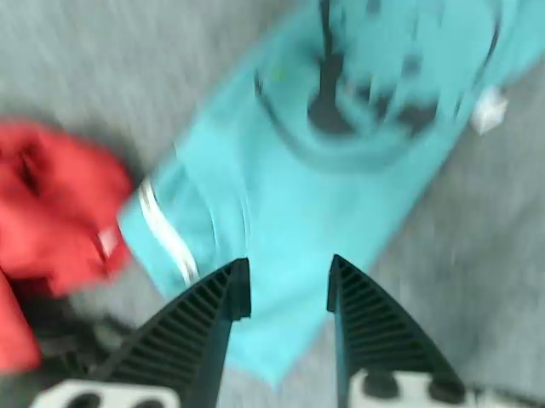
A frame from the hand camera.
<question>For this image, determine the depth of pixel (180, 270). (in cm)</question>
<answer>Approximately 25.6 centimetres.</answer>
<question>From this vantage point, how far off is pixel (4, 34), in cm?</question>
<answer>Its depth is about 26.7 centimetres.</answer>
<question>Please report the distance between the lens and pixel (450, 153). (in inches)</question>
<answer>9.1 inches, roughly.</answer>
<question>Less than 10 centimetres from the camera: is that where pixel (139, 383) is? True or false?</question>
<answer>true</answer>
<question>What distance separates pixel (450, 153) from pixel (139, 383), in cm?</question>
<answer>The distance is about 21.4 centimetres.</answer>
